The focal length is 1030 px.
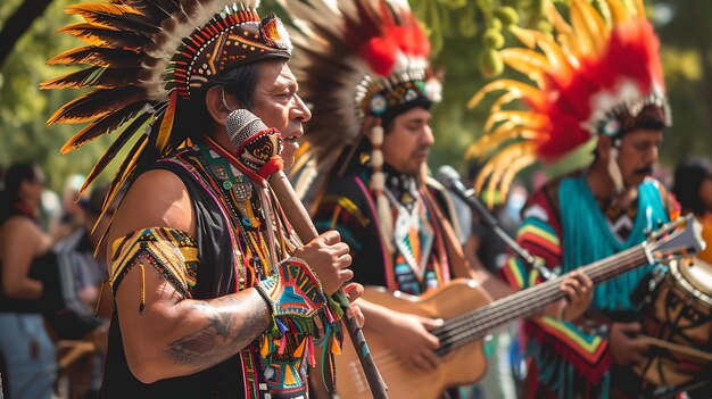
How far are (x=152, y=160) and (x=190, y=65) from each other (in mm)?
290

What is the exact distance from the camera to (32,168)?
275 inches

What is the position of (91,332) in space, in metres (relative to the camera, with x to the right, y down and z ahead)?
(-1.68, 0.85, 6.54)

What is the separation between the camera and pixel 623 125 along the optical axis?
535 cm

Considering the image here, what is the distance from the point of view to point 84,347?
21.2ft

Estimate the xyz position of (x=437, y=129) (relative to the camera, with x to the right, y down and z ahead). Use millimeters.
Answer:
(975, -846, 12320)

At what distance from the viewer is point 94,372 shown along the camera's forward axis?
6.49 metres

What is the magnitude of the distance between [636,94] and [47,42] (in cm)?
571

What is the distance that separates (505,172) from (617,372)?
55.3 inches

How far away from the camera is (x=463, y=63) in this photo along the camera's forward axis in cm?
927

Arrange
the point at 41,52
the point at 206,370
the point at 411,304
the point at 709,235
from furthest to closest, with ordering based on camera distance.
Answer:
1. the point at 41,52
2. the point at 709,235
3. the point at 411,304
4. the point at 206,370

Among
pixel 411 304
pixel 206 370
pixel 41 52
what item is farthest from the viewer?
pixel 41 52

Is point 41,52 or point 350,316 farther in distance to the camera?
point 41,52

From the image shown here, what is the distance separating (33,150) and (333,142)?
1287 cm

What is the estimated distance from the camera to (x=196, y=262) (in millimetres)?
2590

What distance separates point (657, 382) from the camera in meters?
5.07

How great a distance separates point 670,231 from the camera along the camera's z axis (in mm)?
5184

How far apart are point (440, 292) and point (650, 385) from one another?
1.25 metres

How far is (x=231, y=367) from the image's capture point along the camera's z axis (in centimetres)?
267

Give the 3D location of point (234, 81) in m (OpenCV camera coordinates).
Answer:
(-0.33, -0.32, 2.82)

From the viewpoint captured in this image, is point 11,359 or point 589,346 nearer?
point 589,346

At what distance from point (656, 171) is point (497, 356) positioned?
242 cm

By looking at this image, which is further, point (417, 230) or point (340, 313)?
point (417, 230)
